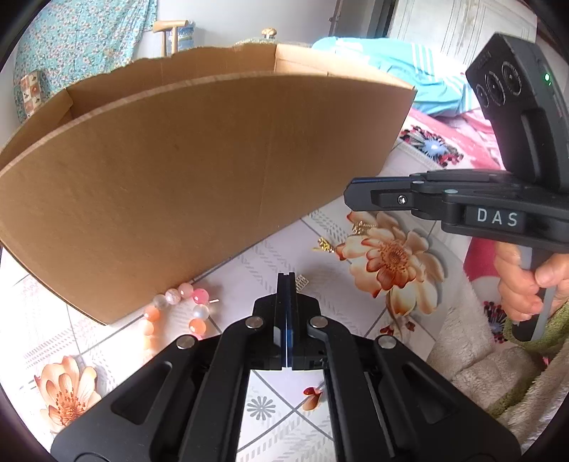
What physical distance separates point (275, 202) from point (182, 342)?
0.295 ft

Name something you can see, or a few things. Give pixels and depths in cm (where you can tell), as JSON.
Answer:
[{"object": "floral cloth", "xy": [481, 141]}, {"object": "cardboard box", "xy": [177, 177], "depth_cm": 7.0}]

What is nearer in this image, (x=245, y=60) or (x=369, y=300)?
(x=369, y=300)

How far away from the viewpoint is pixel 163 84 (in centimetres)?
18.6

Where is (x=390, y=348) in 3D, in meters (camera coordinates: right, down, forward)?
(0.036, 0.042, 0.060)

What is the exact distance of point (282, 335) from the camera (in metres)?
0.072

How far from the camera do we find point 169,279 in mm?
108

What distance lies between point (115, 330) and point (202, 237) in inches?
3.44

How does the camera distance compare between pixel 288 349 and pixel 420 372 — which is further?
pixel 288 349

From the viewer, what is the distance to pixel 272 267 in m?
0.142

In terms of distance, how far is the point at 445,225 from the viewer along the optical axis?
0.253 feet

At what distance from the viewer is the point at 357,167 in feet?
0.573

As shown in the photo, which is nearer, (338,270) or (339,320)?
(339,320)

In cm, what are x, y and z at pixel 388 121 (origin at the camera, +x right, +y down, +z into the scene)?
(8.3, -8.6, 14.8)

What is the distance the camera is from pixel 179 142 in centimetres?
6.1

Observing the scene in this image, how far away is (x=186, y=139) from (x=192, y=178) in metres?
0.017

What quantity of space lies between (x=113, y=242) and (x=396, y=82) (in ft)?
0.815

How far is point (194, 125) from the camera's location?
60 mm
